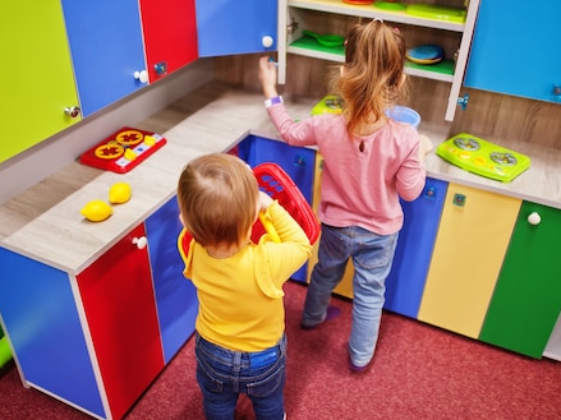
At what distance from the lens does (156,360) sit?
2055 mm

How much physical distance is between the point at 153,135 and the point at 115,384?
85 centimetres

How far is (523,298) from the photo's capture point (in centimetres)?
209

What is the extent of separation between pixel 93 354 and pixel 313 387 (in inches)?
30.9

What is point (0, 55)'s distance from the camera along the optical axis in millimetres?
1407

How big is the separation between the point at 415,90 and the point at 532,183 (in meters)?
0.59

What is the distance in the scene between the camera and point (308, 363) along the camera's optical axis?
85.7 inches

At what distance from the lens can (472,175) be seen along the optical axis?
1962 millimetres

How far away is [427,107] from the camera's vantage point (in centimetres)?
228

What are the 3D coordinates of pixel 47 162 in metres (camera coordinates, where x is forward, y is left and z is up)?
(1.88, 0.74, 0.15)

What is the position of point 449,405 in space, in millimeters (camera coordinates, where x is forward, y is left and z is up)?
(2041, -590, -684)

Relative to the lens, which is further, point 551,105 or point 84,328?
point 551,105

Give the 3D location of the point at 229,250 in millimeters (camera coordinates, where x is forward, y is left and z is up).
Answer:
(1395, 121, -97)

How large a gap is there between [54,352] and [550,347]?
1.77 meters

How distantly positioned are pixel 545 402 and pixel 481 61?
1.21 meters

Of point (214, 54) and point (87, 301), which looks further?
point (214, 54)

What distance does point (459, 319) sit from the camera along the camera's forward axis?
89.3 inches

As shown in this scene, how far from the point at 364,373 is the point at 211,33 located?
4.42ft

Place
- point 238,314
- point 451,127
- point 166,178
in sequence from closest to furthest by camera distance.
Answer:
point 238,314, point 166,178, point 451,127

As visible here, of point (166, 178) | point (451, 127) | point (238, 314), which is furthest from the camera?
point (451, 127)

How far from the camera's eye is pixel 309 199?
2255 mm

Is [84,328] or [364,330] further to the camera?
[364,330]

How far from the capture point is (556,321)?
2.08 metres
